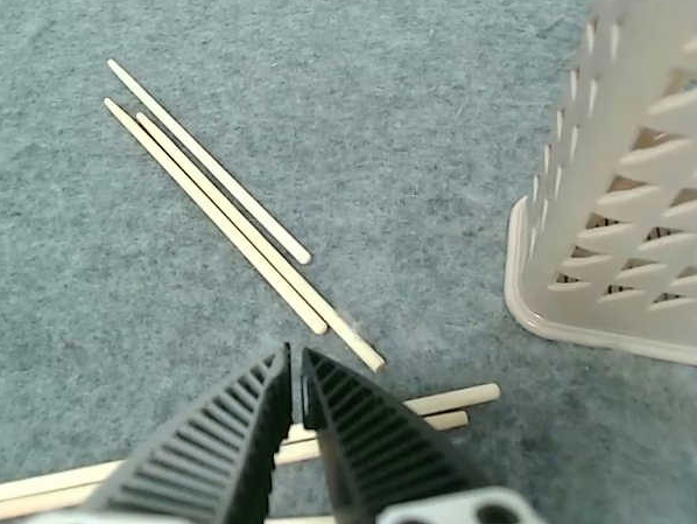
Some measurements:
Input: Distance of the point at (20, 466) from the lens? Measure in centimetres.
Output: That's 17.3 centimetres.
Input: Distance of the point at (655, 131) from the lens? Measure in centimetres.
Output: That's 11.8 centimetres.
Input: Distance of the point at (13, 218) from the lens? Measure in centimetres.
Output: That's 23.2 centimetres.
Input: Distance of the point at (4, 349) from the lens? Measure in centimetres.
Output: That's 19.7 centimetres.
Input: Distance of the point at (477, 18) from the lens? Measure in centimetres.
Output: That's 30.4 centimetres.
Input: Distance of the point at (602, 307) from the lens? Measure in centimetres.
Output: That's 17.0 centimetres.
